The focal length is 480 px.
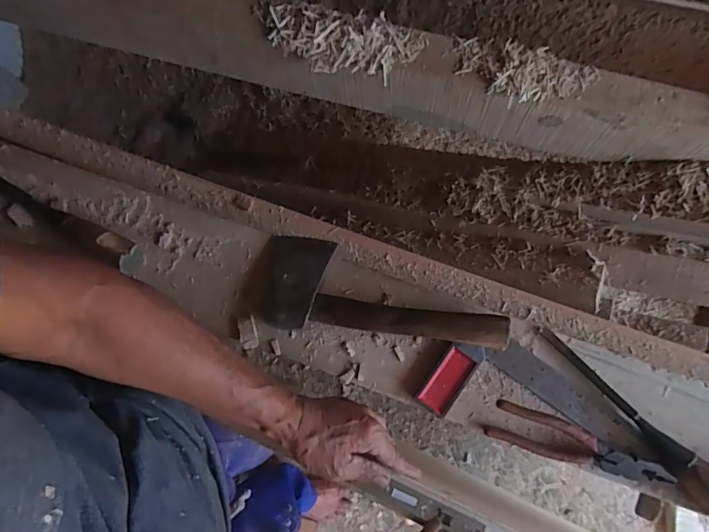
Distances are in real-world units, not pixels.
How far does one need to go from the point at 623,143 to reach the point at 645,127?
1.62 inches

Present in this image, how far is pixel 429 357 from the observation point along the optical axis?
1.847 ft

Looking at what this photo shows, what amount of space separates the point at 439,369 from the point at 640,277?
387mm

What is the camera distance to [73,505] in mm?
283

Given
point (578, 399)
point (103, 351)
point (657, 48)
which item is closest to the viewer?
point (103, 351)

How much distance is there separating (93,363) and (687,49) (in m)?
1.043

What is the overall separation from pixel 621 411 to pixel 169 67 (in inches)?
52.14

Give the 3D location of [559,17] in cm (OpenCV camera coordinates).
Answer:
(37.8, -45.8, 88.1)

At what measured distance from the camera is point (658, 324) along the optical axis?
2.332 feet

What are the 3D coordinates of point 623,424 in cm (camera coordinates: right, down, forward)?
(30.2, 17.9, 53.9)

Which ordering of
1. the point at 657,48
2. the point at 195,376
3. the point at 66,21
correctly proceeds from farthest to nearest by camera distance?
the point at 657,48 → the point at 66,21 → the point at 195,376

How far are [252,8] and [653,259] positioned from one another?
66.9 cm

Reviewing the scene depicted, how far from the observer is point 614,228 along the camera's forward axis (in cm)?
72.2

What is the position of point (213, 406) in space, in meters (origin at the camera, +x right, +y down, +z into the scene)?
(-0.125, 0.125, 0.424)

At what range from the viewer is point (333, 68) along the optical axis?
64.0cm

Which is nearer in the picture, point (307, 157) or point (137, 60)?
point (307, 157)

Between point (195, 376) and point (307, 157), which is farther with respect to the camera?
point (307, 157)

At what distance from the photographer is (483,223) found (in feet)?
2.673

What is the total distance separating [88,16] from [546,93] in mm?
670

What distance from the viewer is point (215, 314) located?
589 mm

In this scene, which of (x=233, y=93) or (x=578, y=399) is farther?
(x=233, y=93)

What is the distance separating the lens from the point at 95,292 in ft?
1.116

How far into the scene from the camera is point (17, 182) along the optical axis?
2.112 feet
